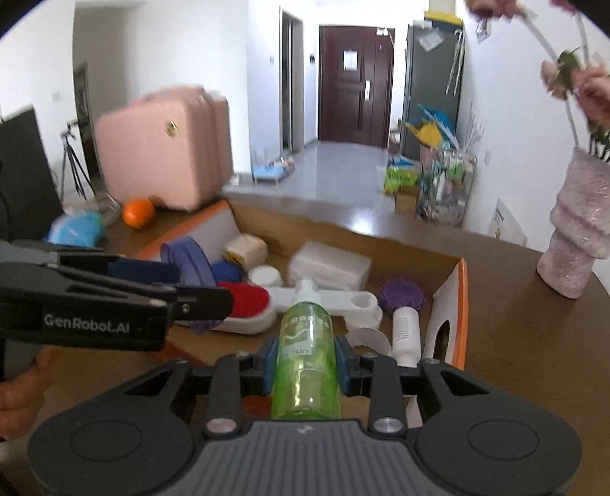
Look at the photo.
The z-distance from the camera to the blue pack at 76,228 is 38.4 centimetres.
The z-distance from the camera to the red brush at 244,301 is 28.8 centimetres.
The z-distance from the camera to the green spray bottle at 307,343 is 12.2 centimetres.
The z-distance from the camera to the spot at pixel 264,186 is 278.6 centimetres.
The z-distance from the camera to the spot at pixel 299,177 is 300.9 centimetres.
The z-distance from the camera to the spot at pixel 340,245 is 34.4 centimetres.
